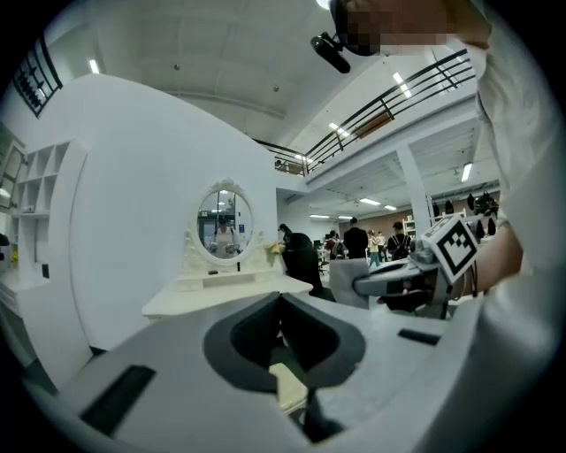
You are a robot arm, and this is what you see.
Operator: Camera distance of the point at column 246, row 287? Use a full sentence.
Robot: From the viewpoint of this photo, the point at column 246, row 287 is 85.6cm away.
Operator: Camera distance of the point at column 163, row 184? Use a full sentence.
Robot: From the viewpoint of this photo, the point at column 163, row 184 is 82.2cm away.
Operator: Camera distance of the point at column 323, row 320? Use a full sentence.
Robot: From the viewpoint of this photo, the point at column 323, row 320 is 6.4cm away.
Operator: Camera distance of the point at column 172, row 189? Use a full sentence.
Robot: From the viewpoint of this photo, the point at column 172, row 189 is 85.9cm away.
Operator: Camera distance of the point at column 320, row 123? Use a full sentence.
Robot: From the viewpoint of this photo, the point at column 320, row 123 is 388.3cm away.
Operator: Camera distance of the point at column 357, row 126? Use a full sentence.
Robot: From the viewpoint of this photo, the point at column 357, row 126 is 240.7cm away.
